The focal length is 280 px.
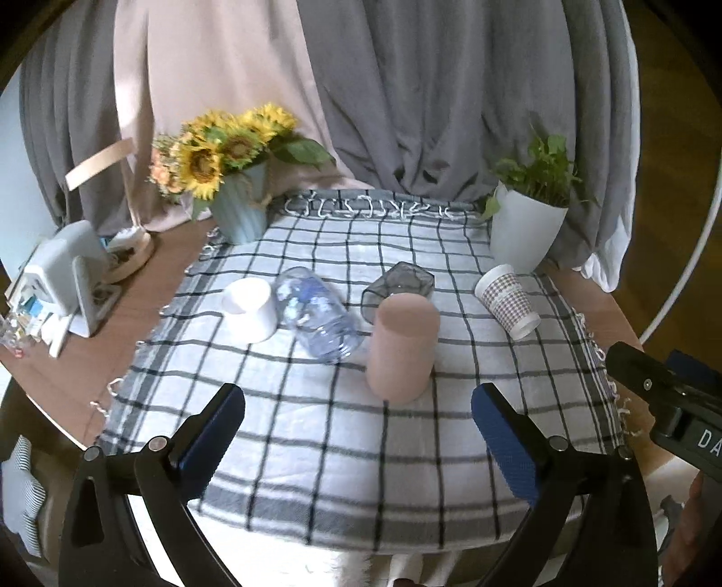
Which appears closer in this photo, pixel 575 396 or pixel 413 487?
pixel 413 487

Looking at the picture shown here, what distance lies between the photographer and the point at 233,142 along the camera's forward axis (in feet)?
1.113

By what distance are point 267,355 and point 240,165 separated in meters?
0.277

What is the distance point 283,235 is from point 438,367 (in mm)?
396

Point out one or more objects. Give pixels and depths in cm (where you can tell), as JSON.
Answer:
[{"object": "sunflower vase", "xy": [239, 212], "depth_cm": 46.7}, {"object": "pink cup", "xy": [402, 345], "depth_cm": 23.1}, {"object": "clear blue-printed glass", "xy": [317, 319]}, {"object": "brown-checked paper cup", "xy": [507, 300], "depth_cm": 33.8}, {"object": "dark glass", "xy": [396, 286]}, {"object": "white potted plant", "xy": [528, 230], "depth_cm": 39.7}]

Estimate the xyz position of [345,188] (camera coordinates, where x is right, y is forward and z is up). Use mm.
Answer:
(-28, 597, 272)

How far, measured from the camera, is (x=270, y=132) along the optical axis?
0.374m

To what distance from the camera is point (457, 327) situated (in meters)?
0.370

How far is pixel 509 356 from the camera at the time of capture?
33.0cm

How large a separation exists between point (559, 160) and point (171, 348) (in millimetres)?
644

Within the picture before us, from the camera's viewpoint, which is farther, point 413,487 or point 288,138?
point 288,138

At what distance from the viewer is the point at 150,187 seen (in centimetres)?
55.1

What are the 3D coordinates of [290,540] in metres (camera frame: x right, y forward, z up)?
(-0.061, 0.182, -0.214)

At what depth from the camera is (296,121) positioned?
0.415 meters

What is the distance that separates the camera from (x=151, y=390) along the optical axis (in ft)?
0.930

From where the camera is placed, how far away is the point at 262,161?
428 mm

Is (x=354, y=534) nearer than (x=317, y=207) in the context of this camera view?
Yes

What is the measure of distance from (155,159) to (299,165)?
0.311 metres
